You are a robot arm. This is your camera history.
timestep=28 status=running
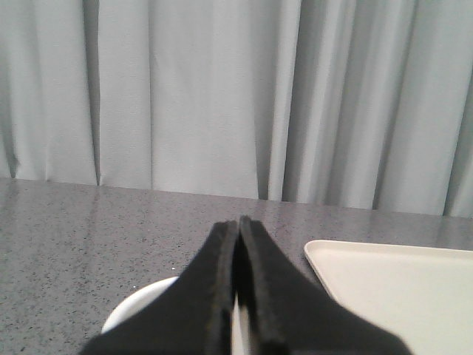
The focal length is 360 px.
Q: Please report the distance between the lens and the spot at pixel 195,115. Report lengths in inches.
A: Roughly 24.6 inches.
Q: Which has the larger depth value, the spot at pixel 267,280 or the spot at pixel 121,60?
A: The spot at pixel 121,60 sits farther back.
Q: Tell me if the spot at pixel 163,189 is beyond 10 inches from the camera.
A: Yes
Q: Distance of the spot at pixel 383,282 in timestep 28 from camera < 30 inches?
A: Yes
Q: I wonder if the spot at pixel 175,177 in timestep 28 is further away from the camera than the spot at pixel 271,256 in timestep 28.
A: Yes
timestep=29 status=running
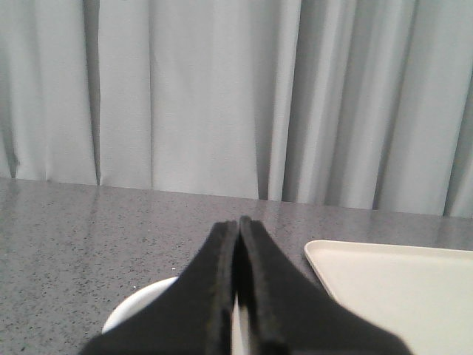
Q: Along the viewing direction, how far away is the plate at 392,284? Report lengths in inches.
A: Maybe 15.2 inches.
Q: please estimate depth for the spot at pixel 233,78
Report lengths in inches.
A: It's roughly 23.9 inches from the lens.
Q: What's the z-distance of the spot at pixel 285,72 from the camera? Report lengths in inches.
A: It's 24.3 inches away.
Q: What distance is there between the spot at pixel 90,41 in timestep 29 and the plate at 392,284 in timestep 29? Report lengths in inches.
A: I'd say 21.9 inches.
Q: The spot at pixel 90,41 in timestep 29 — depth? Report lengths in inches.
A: The spot at pixel 90,41 in timestep 29 sits about 23.3 inches away.
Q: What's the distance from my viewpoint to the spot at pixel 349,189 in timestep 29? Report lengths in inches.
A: The depth is 26.7 inches.
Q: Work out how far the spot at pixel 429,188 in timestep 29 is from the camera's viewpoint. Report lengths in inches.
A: Estimated at 26.7 inches.
